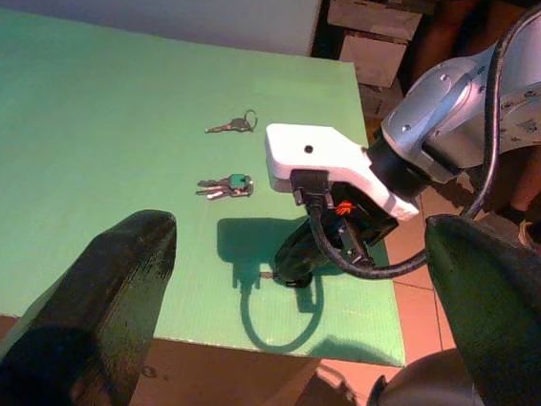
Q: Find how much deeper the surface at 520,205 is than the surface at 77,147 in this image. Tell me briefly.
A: The surface at 520,205 is 30.7 in farther back.
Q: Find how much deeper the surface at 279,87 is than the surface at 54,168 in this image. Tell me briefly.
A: The surface at 279,87 is 6.5 in farther back.
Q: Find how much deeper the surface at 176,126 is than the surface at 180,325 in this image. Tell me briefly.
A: The surface at 176,126 is 6.0 in farther back.
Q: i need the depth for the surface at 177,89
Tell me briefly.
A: Close to 19.0 in.
